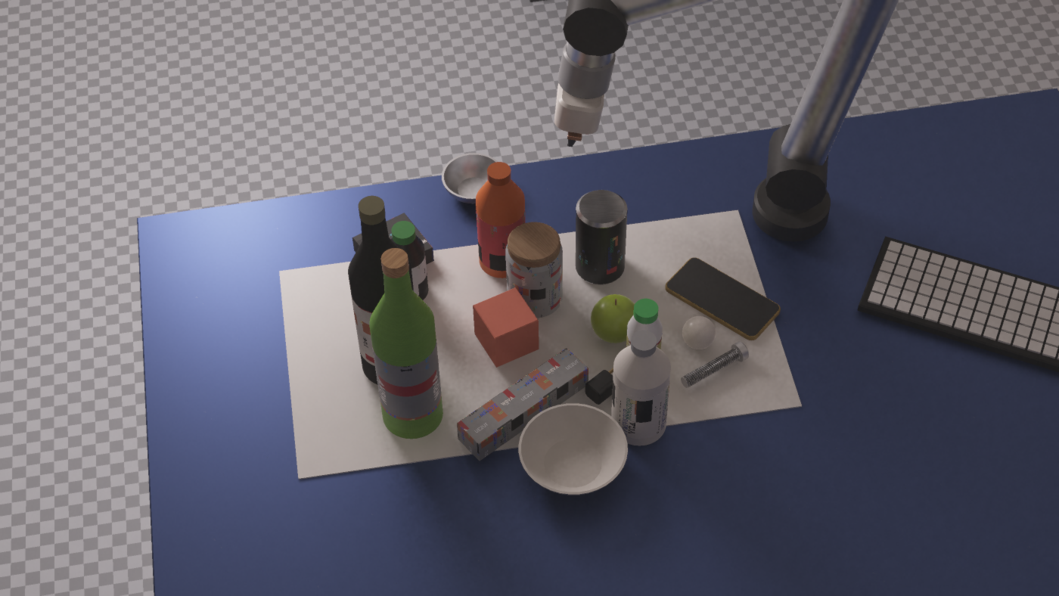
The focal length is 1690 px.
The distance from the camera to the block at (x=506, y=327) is 2.12 m.
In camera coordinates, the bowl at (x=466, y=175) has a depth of 2.36 m.
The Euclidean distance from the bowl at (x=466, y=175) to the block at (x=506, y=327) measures 0.33 m.
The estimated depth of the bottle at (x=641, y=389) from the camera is 1.99 m.
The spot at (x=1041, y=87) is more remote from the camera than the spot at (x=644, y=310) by 1.40 m.
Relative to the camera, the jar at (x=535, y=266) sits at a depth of 2.12 m.
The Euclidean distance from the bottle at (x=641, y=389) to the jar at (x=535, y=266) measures 0.24 m.
